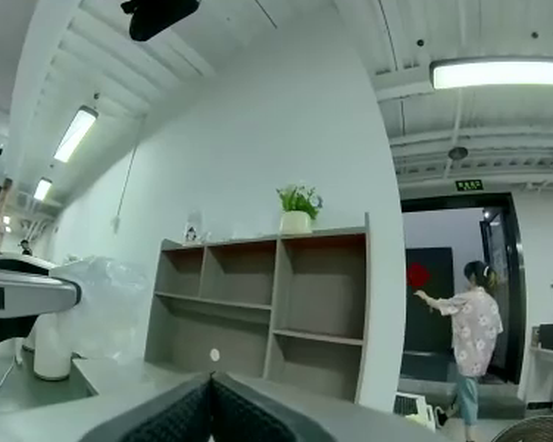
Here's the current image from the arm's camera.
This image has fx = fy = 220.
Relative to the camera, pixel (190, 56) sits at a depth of 1.423 m.
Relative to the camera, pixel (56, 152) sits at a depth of 1.843 m.
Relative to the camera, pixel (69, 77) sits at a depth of 1.424 m.
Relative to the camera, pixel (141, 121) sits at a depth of 2.090 m.
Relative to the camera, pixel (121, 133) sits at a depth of 2.289 m.
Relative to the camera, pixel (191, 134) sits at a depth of 1.426 m.
